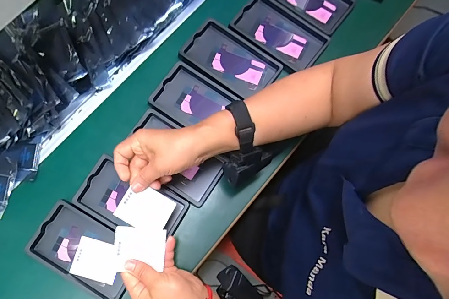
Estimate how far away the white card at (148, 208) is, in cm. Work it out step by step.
Opposite edges: (123, 196), (167, 221)
Physical size ≈ 7.0 cm
Size in the image = √((167 - 123)² + (221 - 196)²) = 51 px
Focal length ≈ 280 px
Distance from the camera = focal length · physical size / size in the image = 280 · 7.0 / 51 = 38.4 cm
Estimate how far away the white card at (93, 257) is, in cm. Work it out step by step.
Opposite edges: (72, 260), (116, 273)
Physical size ≈ 7.0 cm
Size in the image = √((116 - 72)² + (273 - 260)²) = 46 px
Distance from the camera = focal length · physical size / size in the image = 280 · 7.0 / 46 = 42.6 cm
